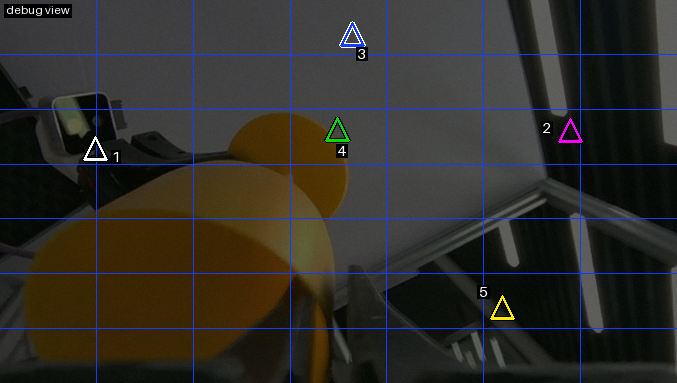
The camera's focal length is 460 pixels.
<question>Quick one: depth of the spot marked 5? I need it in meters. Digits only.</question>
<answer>4.36</answer>
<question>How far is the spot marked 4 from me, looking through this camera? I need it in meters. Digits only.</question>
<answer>0.79</answer>
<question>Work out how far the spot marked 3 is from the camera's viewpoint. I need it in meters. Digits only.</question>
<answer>0.75</answer>
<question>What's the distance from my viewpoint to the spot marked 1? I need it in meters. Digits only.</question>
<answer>0.31</answer>
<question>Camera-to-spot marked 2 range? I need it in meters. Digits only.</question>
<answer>2.46</answer>
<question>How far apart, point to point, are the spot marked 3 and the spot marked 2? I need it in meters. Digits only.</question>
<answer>2.11</answer>
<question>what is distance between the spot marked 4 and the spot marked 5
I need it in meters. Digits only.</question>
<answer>4.09</answer>
